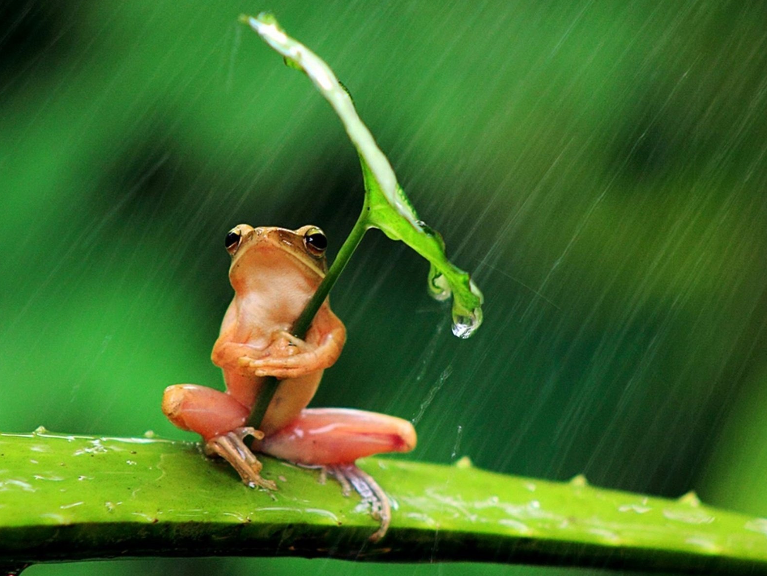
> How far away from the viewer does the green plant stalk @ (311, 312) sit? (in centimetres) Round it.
24 centimetres
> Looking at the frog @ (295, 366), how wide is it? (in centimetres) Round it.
4 centimetres
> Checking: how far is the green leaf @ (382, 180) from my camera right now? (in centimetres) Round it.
21 centimetres
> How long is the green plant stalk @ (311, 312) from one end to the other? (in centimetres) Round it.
4 centimetres
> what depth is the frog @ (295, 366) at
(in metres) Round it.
0.26 metres
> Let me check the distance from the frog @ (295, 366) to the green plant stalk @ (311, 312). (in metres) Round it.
0.02 metres
